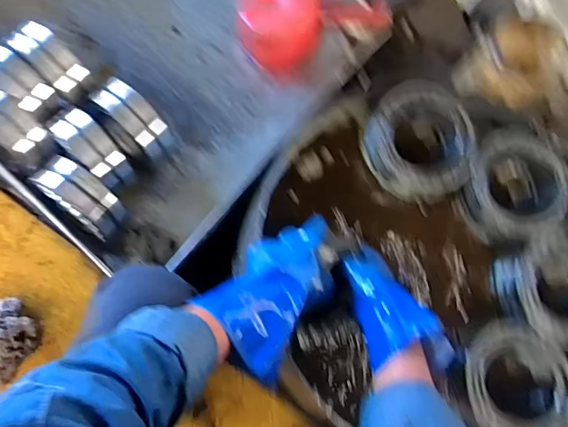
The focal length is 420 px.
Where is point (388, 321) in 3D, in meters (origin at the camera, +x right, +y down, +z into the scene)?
(0.117, 0.124, 0.498)

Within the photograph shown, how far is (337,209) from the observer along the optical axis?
0.66 meters

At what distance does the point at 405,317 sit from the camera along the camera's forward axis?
0.49 metres

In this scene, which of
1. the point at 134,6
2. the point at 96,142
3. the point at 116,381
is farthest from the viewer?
the point at 134,6

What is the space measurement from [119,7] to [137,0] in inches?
1.70

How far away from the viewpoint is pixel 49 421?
0.775 feet

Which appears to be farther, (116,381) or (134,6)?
(134,6)

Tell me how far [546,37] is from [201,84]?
26.96 inches

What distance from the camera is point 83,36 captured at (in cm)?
81.1

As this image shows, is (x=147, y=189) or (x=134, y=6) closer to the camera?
(x=147, y=189)

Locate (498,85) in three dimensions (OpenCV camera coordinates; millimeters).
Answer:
(399, -241, 878)

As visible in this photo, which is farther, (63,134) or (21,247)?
(21,247)

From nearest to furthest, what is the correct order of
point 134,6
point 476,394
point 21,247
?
point 476,394 < point 21,247 < point 134,6

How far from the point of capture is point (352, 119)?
0.71 m

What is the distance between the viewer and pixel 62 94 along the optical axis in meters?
0.67

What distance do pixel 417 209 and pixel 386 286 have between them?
0.19 m

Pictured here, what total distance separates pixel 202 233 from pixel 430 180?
0.36 m

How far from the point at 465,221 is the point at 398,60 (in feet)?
1.77

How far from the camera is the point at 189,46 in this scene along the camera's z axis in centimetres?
87.4

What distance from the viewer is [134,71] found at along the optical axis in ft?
2.74

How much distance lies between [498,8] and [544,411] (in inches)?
33.13

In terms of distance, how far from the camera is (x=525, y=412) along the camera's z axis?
23.10 inches

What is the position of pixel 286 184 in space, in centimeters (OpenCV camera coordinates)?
(0.0, -4.3, 64.1)
